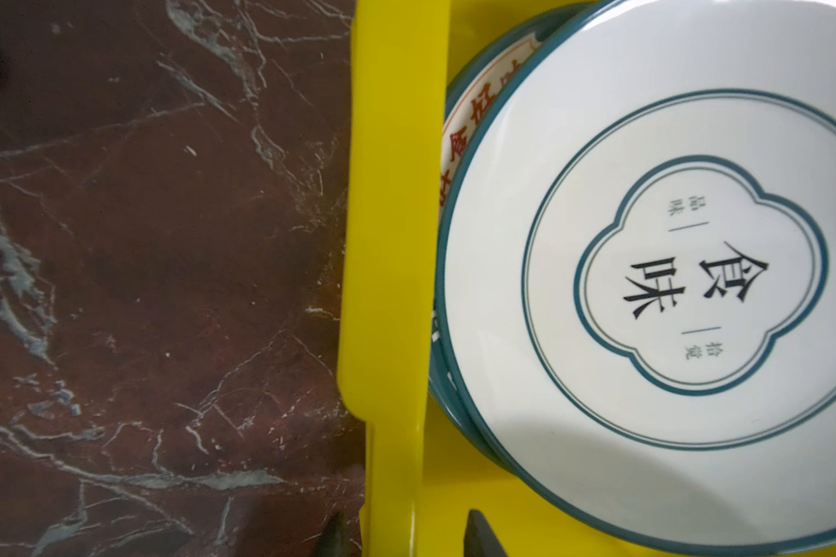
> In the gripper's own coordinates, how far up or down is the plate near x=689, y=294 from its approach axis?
Move 2.5 cm up.
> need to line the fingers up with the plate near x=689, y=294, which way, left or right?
My answer: right.
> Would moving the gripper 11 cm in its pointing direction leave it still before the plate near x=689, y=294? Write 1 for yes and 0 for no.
0
